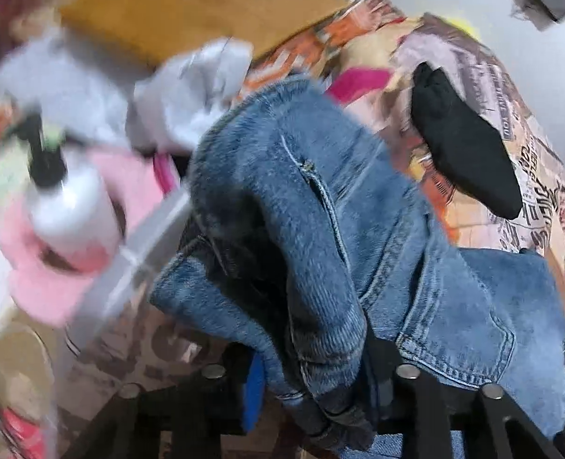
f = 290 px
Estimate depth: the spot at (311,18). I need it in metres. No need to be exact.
0.39
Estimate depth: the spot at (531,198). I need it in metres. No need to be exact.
0.36
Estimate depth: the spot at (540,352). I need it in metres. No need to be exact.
0.16
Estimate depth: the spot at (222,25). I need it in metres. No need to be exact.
0.30
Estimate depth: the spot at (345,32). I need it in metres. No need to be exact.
0.58
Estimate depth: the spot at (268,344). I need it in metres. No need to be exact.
0.09
